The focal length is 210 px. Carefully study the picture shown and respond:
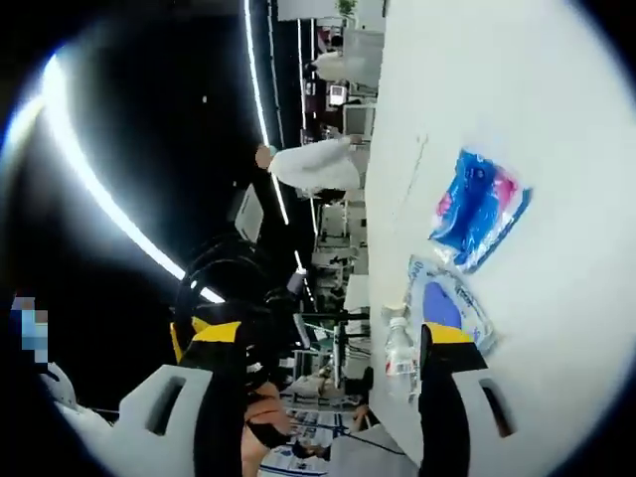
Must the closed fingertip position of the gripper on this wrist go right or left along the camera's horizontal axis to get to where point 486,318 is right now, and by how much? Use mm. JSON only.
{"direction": "right", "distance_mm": 149}

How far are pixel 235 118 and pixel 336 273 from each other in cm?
449.1

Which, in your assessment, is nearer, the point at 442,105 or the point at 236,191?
the point at 442,105

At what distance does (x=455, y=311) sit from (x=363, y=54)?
1.562 m

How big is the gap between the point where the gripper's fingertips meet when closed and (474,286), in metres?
0.161

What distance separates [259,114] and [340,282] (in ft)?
15.176

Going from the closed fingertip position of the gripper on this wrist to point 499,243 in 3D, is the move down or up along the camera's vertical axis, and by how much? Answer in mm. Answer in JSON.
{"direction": "up", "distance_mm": 45}

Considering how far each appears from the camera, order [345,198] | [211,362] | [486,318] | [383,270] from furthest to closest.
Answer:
[345,198] > [383,270] > [486,318] > [211,362]

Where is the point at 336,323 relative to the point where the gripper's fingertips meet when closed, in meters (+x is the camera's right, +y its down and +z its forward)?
(0.027, 0.357, 0.766)

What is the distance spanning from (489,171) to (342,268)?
5555mm

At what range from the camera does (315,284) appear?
586.2 centimetres

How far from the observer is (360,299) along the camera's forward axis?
7.574 feet

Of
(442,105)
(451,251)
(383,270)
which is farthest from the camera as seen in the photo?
(383,270)

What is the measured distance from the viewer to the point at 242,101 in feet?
10.051

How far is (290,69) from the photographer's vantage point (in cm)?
427.0

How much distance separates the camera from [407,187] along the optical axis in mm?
446

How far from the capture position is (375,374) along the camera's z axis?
63.0 cm

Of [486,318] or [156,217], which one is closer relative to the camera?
[486,318]

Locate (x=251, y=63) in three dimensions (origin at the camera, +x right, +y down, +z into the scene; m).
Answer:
(-1.489, -3.327, 2.895)

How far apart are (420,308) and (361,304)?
2.087m

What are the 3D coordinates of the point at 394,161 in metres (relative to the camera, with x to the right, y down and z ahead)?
(0.193, -0.209, 0.568)

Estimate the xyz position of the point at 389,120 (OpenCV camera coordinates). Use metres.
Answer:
(0.201, -0.371, 0.602)

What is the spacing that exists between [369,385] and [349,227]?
4.750m

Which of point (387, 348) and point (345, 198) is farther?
point (345, 198)

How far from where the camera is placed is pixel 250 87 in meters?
3.185

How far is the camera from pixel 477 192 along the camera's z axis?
0.545 feet

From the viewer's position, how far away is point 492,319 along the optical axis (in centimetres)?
14.4
